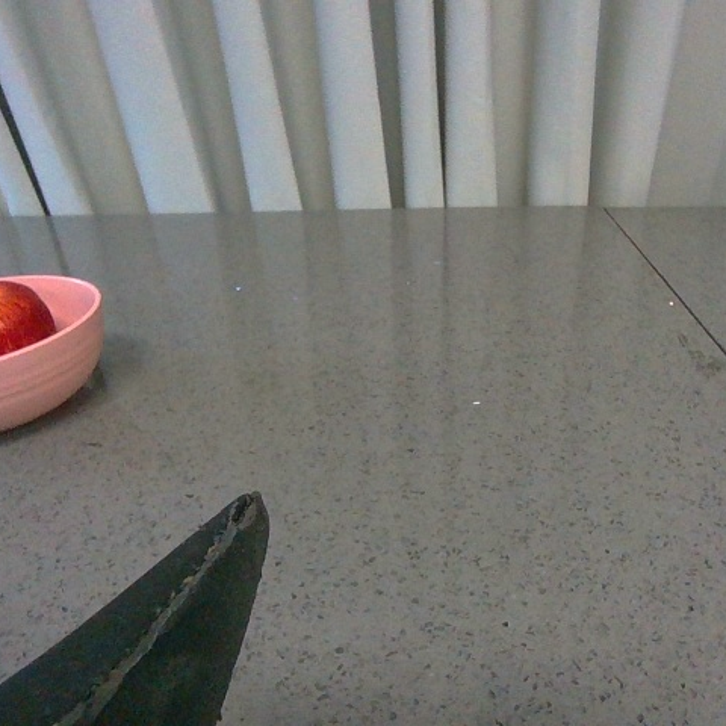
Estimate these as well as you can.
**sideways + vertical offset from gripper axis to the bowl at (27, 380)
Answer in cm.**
You'd move 21.7 cm left and 8.4 cm down.

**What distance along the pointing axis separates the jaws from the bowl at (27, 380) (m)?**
Estimated 0.180 m.

